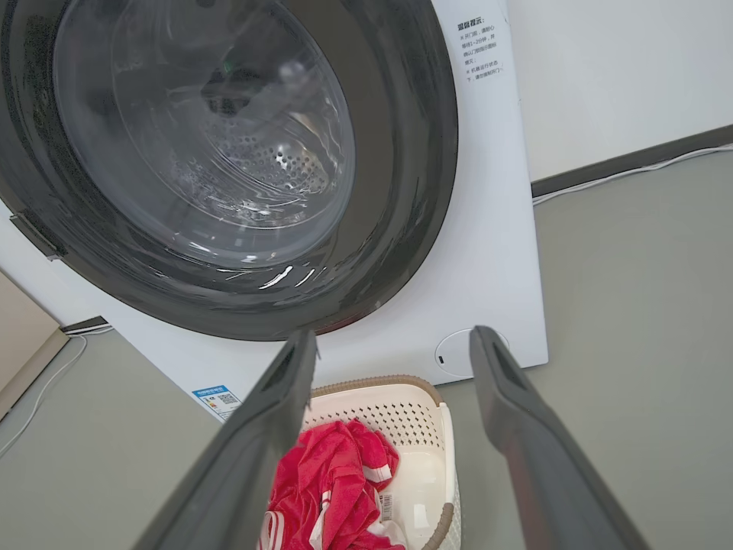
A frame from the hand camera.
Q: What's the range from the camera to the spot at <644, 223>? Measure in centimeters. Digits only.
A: 74.1
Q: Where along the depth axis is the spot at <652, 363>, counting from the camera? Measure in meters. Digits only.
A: 0.506
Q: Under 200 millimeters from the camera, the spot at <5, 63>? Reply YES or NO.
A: NO.
